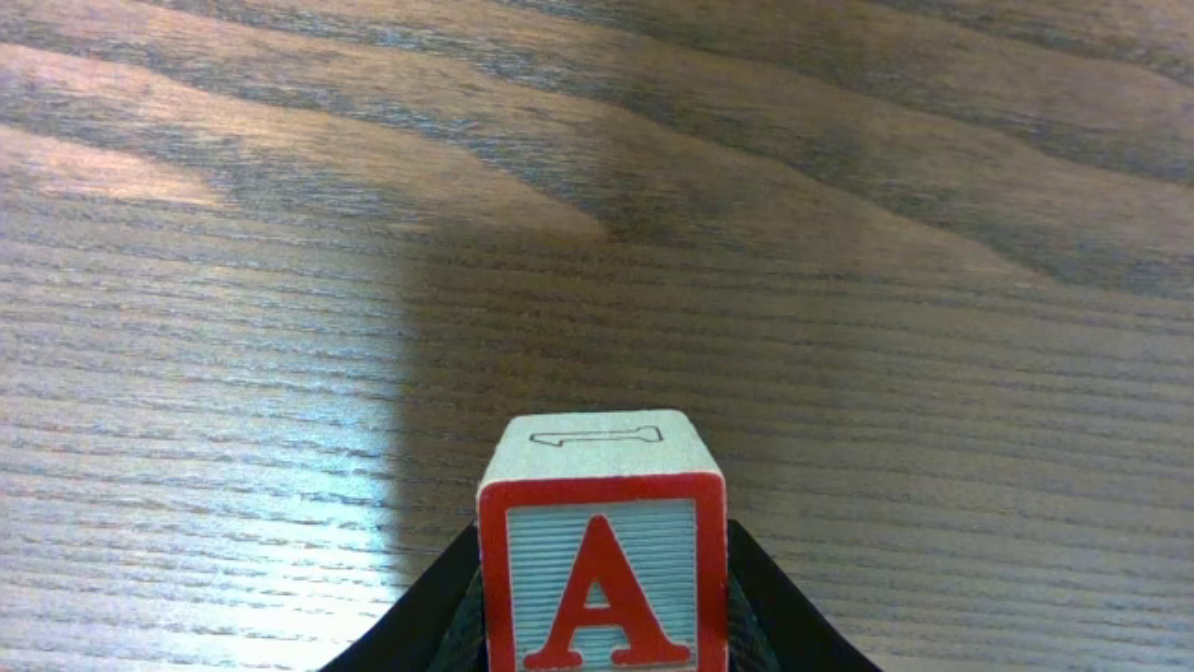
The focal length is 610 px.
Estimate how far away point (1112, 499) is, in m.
0.110
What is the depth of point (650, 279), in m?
0.099
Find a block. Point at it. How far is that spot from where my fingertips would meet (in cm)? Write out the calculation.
Where the fingertips would meet: at (596, 551), depth: about 9.5 cm
Block: at (603, 484), depth: about 7.2 cm
Forward = object depth - fingertip depth = 7.2 - 9.5 = -2.3 cm
Right of the fingertips: about 0.1 cm
Down from the fingertips: about -1.6 cm
Total distance = sqrt(forward^2 + right^2 + down^2) = sqrt((-2.3)^2 + 0.1^2 + (-1.6)^2) = 2.8 cm
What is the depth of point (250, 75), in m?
0.092
